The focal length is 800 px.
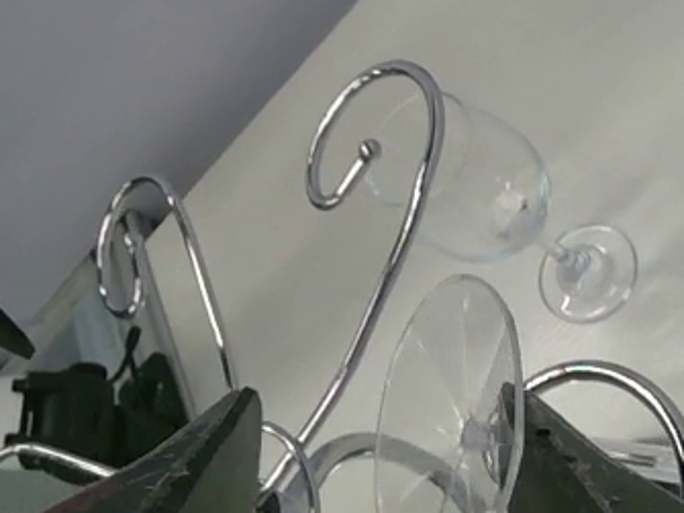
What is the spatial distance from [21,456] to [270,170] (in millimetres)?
342

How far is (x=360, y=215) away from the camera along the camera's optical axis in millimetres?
691

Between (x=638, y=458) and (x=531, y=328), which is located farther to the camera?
(x=531, y=328)

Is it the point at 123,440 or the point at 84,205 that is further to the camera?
the point at 84,205

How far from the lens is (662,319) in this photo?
482mm

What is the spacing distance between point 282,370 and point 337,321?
69 millimetres

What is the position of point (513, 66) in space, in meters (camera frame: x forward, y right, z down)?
(0.634, 0.136, -0.150)

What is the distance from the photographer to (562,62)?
603mm

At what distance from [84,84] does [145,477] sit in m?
0.787

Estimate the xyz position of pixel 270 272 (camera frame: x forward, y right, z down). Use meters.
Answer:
(0.746, -0.065, 0.016)

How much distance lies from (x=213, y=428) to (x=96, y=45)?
0.754 metres

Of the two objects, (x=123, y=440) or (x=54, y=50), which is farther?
(x=54, y=50)

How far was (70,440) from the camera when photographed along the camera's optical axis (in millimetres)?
642

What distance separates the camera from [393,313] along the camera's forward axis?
0.628 meters

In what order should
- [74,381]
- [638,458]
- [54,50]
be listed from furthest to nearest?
[54,50] → [74,381] → [638,458]

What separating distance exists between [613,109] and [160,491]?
528mm

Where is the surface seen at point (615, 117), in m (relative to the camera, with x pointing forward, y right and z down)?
(0.555, 0.193, -0.098)

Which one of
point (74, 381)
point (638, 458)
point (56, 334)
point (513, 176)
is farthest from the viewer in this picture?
point (56, 334)

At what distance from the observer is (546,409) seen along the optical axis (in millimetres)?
128

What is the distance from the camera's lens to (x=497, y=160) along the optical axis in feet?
1.922

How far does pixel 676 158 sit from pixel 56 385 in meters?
0.500

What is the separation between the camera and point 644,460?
448 mm

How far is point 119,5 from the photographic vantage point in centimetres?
78.5
